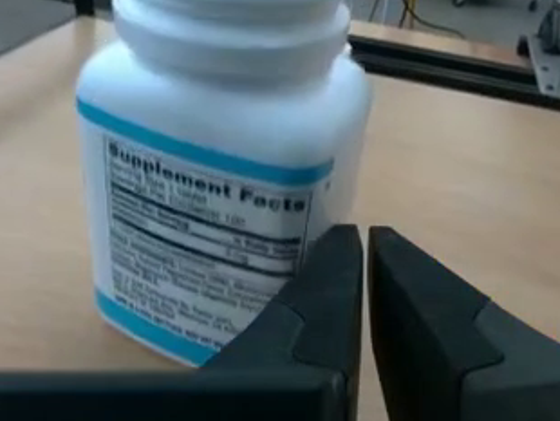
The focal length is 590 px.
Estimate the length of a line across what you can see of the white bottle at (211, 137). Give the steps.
True size ≈ 5.0 cm
Edge pixels: (82, 150), (366, 122)
Apparent size = √((366 − 82)² + (150 − 122)²) = 285 px
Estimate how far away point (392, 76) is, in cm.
62.0
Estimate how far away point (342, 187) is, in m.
0.101
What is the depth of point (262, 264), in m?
0.100
